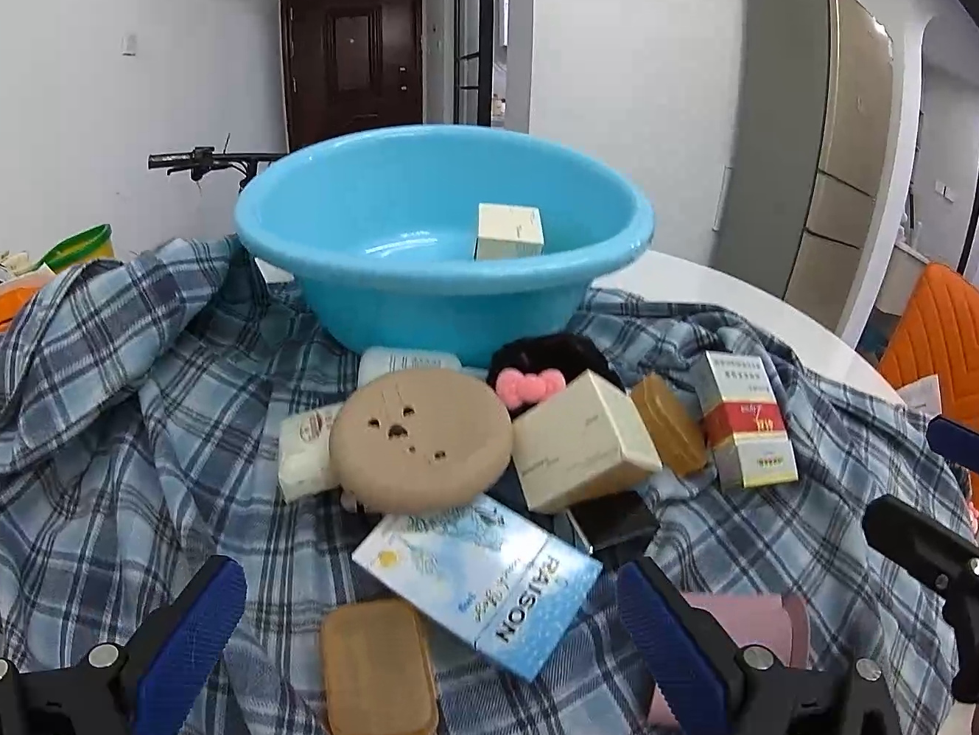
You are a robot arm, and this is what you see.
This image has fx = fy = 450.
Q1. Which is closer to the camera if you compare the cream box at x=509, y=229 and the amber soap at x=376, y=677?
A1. the amber soap

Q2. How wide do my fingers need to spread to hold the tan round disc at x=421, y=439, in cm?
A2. 7.9 centimetres

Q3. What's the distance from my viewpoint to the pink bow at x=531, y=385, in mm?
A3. 212 millimetres

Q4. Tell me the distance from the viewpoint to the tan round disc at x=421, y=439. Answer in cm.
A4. 19.4 centimetres

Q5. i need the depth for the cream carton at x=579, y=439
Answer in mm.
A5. 181 millimetres

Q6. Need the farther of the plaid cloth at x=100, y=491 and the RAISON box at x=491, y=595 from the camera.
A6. the plaid cloth

